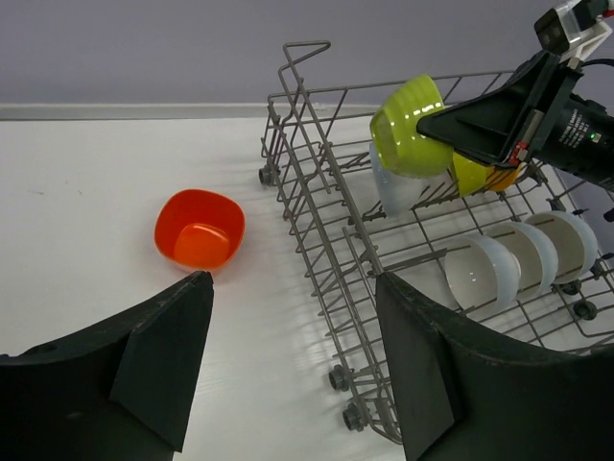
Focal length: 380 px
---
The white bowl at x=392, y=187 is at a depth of 20.5 in.
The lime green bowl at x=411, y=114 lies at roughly 14.1 in from the camera.
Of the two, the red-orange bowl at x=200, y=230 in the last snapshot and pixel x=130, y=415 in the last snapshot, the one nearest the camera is pixel x=130, y=415 in the last snapshot.
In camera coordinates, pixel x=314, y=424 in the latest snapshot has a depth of 19.3 in.
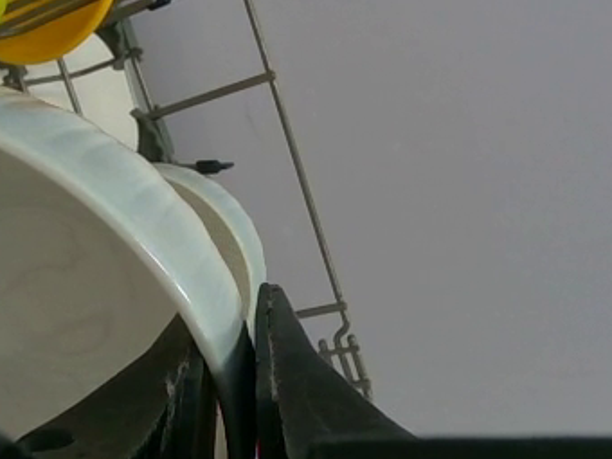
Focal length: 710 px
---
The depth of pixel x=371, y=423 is 3.2 in.
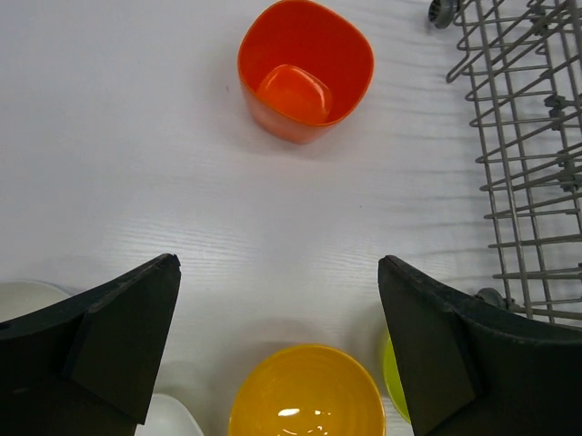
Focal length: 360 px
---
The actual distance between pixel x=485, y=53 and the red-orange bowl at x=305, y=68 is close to 7.0 in.
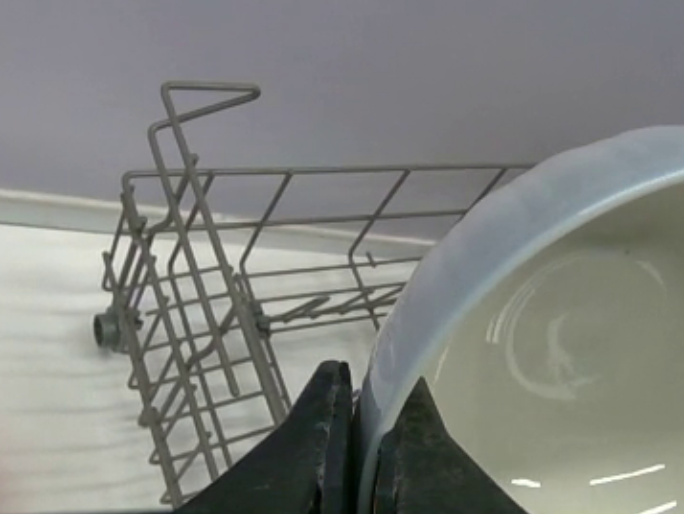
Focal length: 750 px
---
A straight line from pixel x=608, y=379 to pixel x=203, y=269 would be 18.9 in long.
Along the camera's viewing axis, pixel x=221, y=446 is 22.0 in out.
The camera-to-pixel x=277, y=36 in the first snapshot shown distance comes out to 22.8 in.
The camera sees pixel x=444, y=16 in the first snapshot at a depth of 24.0 in.
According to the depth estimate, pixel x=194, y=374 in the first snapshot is 4.8 in from the camera.
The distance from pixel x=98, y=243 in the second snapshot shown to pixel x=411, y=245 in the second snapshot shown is 17.9 in.
